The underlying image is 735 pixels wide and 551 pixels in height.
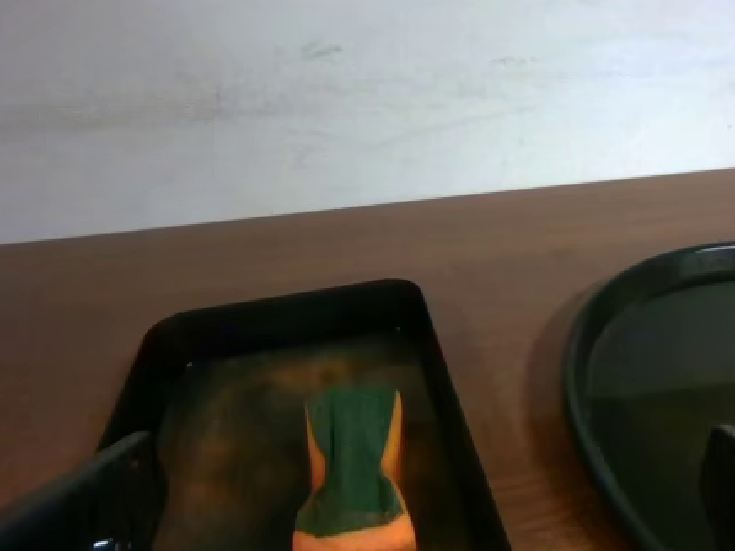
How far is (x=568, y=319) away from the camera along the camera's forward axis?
39.9 cm

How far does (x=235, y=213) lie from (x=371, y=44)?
24.1cm

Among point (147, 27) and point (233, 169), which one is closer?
point (147, 27)

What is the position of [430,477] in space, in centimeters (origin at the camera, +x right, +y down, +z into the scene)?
(3.5, 10.9, 29.5)

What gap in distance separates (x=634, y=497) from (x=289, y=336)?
249 mm

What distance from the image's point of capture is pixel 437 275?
0.48 m

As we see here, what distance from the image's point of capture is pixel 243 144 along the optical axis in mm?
603

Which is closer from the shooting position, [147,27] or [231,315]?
[231,315]

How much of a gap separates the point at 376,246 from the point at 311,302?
6.26 inches

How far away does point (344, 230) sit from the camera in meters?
0.59

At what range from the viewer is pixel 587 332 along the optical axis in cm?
35.5

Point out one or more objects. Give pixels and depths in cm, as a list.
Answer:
- sponge (351, 476): 26.8 cm

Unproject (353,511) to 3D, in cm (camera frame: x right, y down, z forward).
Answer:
(-0.6, 10.7, 25.1)

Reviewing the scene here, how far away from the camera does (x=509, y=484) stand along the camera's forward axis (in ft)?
0.93

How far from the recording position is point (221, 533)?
0.943 feet

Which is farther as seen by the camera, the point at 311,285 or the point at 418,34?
the point at 418,34

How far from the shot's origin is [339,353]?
400 mm

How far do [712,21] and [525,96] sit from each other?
0.21m
